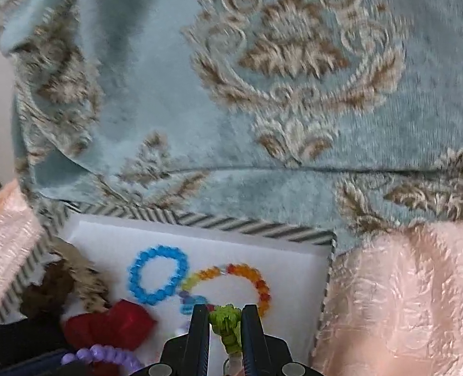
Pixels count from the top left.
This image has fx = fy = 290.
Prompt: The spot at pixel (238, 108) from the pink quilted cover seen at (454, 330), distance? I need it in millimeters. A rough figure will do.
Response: 273 mm

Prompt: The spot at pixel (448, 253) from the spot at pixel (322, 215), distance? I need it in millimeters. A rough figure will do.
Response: 121 mm

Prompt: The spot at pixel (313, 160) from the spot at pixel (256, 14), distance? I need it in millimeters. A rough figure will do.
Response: 155 mm

